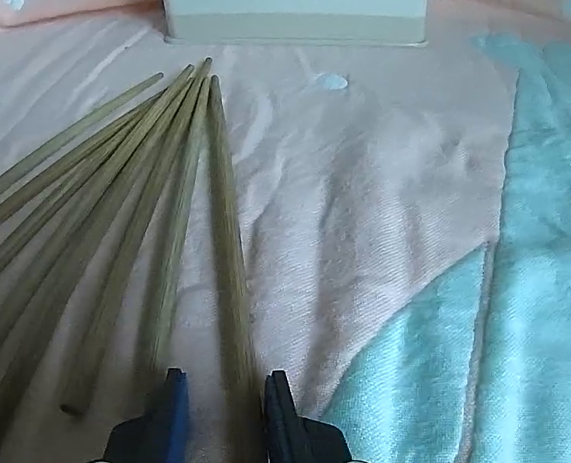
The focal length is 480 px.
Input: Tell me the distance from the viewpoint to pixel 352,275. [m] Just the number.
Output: 0.158
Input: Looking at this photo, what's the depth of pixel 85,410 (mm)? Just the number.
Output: 120
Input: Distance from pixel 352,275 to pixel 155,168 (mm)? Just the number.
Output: 99
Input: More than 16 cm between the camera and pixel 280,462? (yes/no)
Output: No.
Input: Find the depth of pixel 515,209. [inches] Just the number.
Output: 7.2
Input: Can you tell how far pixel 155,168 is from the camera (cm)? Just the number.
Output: 20.2
